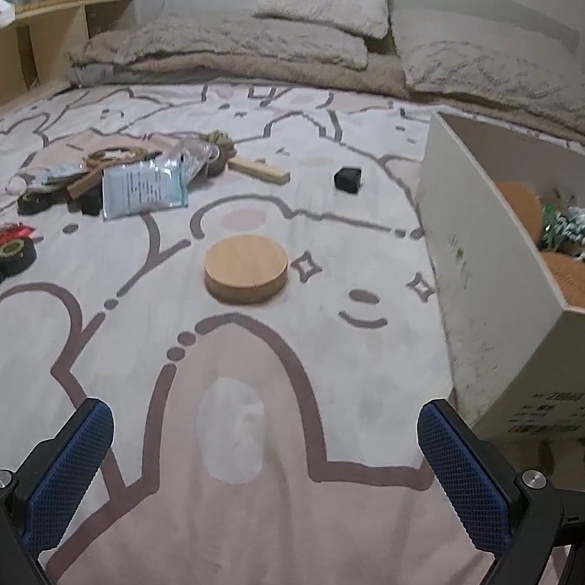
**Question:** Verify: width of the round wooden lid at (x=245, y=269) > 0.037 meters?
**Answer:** yes

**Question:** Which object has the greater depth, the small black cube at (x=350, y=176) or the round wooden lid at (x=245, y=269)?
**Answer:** the small black cube

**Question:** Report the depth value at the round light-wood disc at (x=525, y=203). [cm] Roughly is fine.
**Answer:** about 22 centimeters

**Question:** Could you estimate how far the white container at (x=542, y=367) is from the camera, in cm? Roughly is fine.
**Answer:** about 13 centimeters

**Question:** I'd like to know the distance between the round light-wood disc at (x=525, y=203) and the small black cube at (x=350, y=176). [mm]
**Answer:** about 207 millimeters

